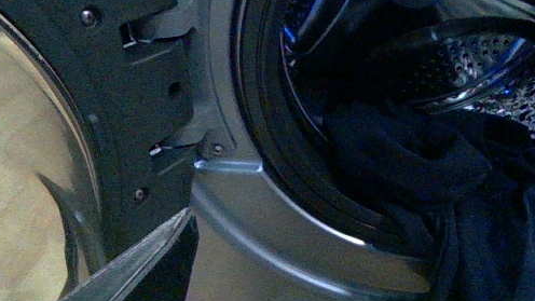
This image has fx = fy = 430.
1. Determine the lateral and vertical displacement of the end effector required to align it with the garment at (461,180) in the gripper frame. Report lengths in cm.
Shift 10.8 cm right and 15.0 cm down.
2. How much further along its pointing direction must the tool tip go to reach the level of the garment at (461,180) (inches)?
Roughly 9.3 in ahead of the tips.
